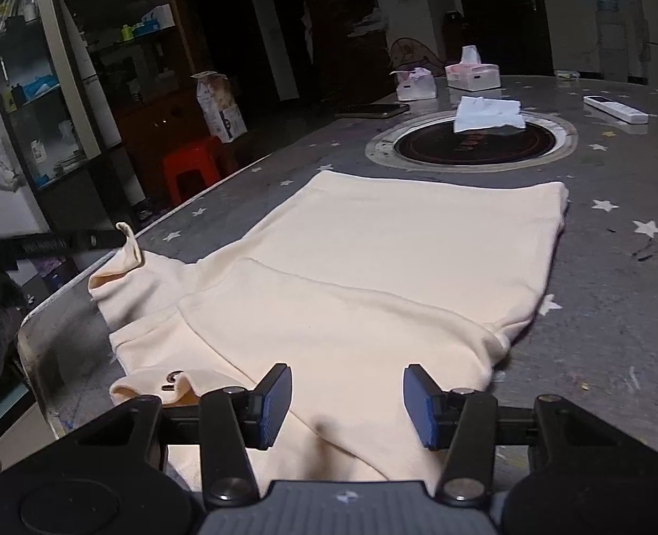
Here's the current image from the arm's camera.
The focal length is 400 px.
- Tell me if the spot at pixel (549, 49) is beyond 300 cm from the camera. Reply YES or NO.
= YES
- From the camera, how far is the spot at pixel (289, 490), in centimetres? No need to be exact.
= 5
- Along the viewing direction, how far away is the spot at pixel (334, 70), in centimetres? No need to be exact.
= 364
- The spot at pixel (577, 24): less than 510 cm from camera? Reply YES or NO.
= YES
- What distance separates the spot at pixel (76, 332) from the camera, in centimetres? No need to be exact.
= 34
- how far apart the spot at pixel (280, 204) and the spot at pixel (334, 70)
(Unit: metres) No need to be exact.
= 3.70
